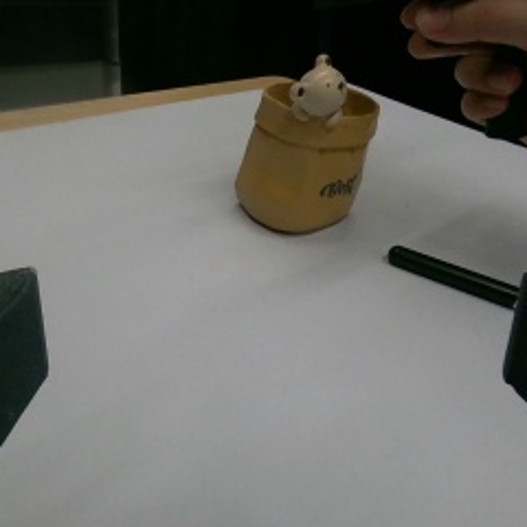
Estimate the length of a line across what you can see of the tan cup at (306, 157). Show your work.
Physical size: about 7.4 cm
Edge pixels: (250, 140), (361, 174)
Size in pixels = sqrt((361 - 250)^2 + (174 - 140)^2) = 116 px
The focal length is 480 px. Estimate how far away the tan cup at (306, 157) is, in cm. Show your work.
Distance from the camera = focal length * physical size / size in pixels = 480 * 7.4 / 116 = 30.6 cm
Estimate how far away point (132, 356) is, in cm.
21.0
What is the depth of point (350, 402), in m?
0.204
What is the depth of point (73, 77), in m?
1.677
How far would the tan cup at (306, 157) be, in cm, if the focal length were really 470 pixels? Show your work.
Distance from the camera = focal length * physical size / size in pixels = 470 * 7.4 / 116 = 30.0 cm
